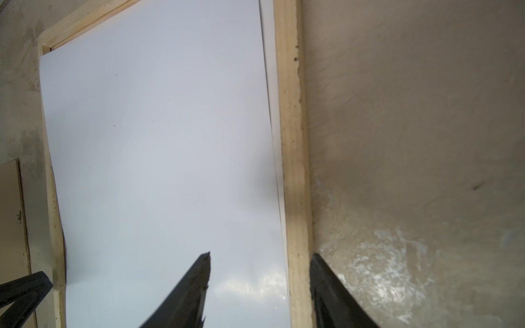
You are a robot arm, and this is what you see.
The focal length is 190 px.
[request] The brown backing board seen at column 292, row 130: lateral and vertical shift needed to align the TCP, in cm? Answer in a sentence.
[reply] Depth aside, aligning with the brown backing board seen at column 292, row 130 needs a move of 2.5 cm to the right and 4.8 cm up.
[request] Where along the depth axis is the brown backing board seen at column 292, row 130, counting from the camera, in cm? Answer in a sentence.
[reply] Measured from the camera, the brown backing board seen at column 292, row 130 is 12.9 cm away.
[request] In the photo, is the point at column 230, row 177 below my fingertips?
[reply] No.
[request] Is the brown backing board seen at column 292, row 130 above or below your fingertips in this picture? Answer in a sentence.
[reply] In the picture, the brown backing board seen at column 292, row 130 is above the fingertips.
